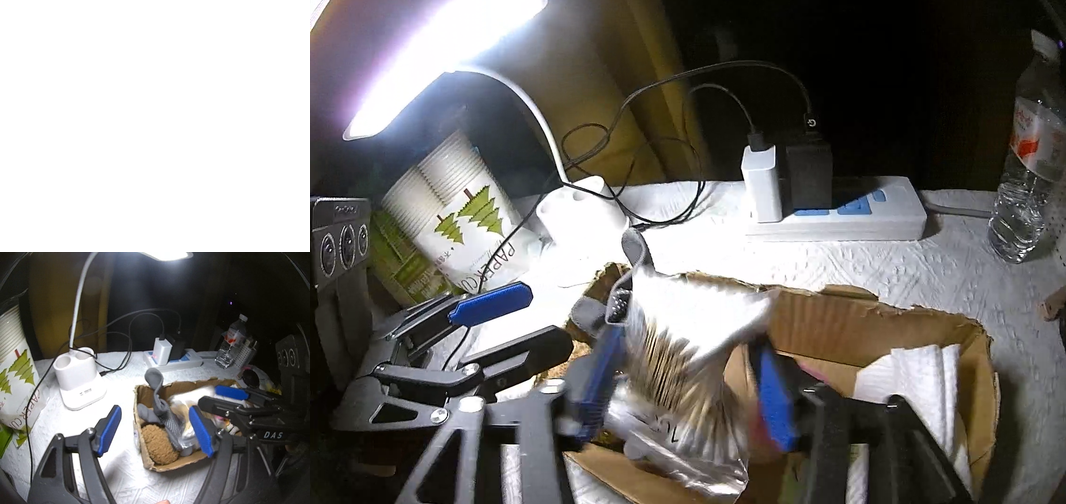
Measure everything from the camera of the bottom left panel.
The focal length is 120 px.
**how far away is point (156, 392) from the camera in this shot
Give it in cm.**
17.0 centimetres

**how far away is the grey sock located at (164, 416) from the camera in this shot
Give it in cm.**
16.5 centimetres

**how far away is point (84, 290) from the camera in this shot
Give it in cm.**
24.2 centimetres

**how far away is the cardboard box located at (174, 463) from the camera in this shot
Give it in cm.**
12.4 centimetres

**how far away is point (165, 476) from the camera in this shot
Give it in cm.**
14.4 centimetres

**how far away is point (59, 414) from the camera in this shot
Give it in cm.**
17.1 centimetres

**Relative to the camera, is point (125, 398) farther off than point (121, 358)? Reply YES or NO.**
NO

